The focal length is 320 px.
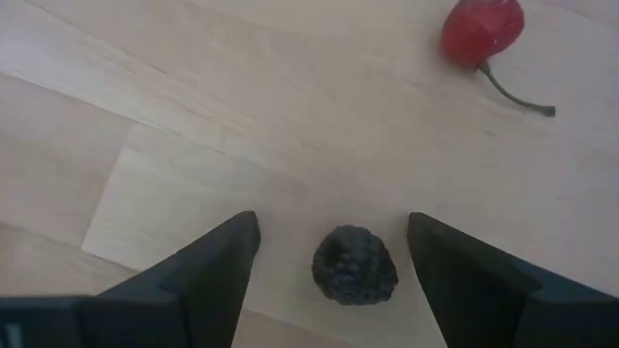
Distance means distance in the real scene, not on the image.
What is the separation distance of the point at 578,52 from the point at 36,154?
0.19 meters

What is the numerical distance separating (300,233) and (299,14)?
0.250ft

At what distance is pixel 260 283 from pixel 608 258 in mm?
123

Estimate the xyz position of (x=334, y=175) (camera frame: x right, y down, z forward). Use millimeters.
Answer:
(8, 0, 108)

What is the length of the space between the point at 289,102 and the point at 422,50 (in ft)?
0.17

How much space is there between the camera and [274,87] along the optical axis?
0.11 metres

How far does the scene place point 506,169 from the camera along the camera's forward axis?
0.11 meters

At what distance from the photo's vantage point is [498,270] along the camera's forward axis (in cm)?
6.6

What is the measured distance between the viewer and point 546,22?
4.70 inches

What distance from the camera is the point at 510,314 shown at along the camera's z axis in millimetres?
63

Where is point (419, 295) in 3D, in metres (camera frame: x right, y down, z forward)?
(0.037, 0.041, 0.107)

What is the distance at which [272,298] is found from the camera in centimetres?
10.3

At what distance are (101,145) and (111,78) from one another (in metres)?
0.02

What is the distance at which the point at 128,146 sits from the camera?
0.10m

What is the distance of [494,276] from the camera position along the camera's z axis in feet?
0.22

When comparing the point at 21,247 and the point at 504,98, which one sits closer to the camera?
the point at 21,247

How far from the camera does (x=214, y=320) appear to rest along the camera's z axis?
6.8 centimetres

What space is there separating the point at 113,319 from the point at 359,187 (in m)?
0.08

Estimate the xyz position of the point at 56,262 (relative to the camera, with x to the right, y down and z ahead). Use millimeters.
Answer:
(-77, 27, 94)

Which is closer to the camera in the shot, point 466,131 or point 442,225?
point 442,225
